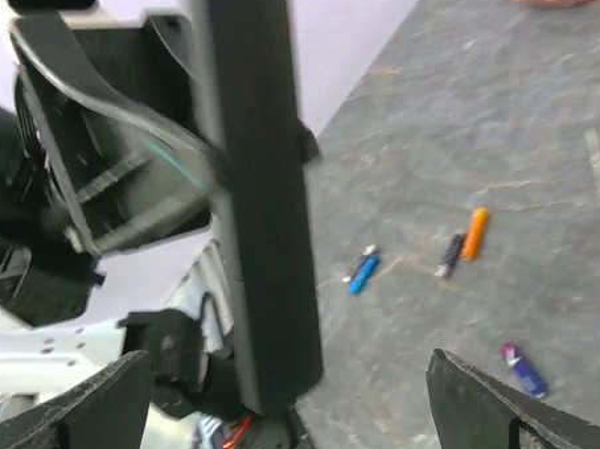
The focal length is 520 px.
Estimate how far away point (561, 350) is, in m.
0.33
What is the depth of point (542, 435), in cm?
8.5
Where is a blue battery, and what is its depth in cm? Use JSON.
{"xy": [530, 379], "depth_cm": 32.7}
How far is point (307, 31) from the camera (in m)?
0.66
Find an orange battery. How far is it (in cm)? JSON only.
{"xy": [480, 214], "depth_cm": 41.1}
